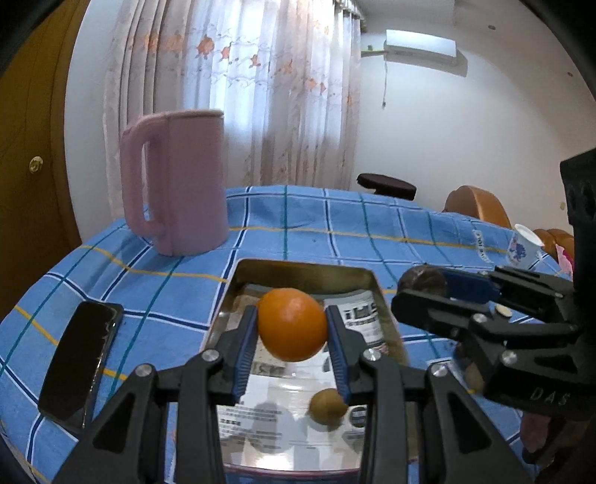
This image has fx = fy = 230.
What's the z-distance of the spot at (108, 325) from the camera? 17.3 centimetres
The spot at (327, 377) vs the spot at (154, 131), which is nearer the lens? The spot at (327, 377)
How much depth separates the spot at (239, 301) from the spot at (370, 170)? 215.9 centimetres
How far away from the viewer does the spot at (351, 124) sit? 208.1 centimetres
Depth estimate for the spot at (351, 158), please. 229.4 centimetres
